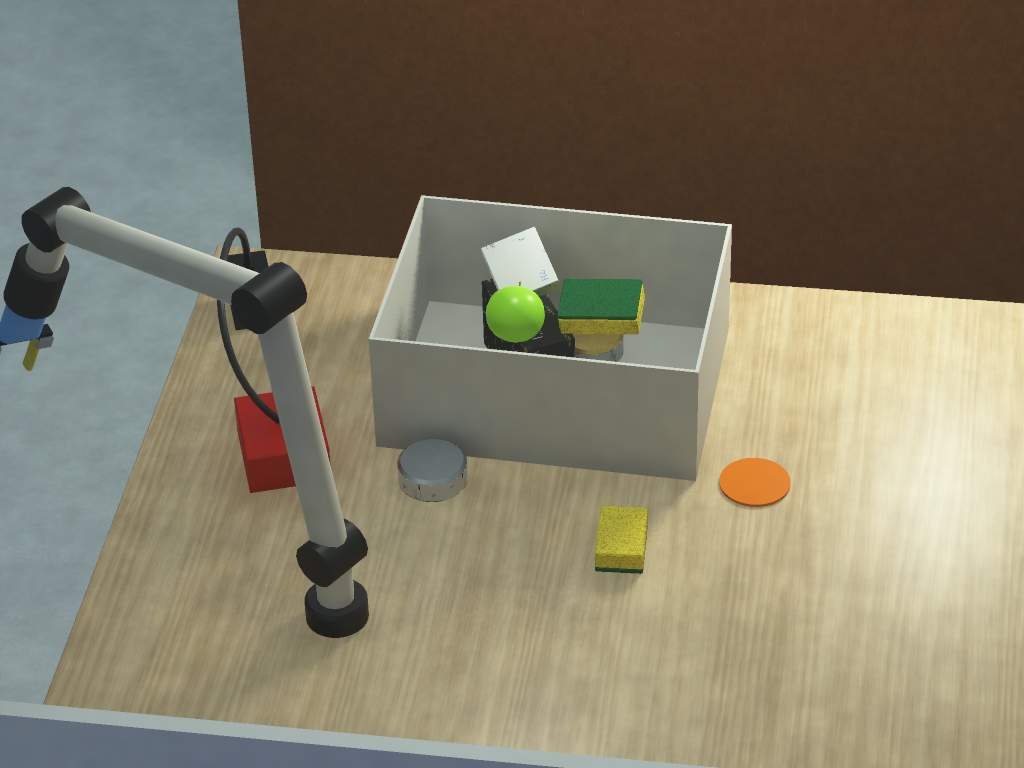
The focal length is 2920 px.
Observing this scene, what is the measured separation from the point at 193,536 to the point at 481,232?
0.570 metres

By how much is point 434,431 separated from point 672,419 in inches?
11.81

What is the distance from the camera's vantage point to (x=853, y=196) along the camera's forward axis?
4.059 metres

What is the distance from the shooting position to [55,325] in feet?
17.119

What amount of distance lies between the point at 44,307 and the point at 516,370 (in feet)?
1.858

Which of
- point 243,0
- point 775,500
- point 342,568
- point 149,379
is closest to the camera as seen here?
point 342,568

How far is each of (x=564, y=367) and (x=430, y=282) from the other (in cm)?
39.5

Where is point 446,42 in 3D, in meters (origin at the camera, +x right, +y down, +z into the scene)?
(-0.090, -0.467, 3.998)

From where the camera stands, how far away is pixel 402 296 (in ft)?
12.022

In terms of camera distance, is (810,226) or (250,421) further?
(810,226)

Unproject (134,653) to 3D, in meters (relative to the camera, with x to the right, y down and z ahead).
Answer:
(-0.433, 0.309, 3.346)

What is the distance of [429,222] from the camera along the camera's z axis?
3.759m

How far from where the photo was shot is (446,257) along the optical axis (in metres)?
3.790

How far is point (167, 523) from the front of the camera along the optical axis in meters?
3.518

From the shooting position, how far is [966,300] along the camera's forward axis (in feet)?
12.535

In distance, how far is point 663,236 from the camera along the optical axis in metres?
3.702

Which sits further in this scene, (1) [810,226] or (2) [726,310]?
(1) [810,226]
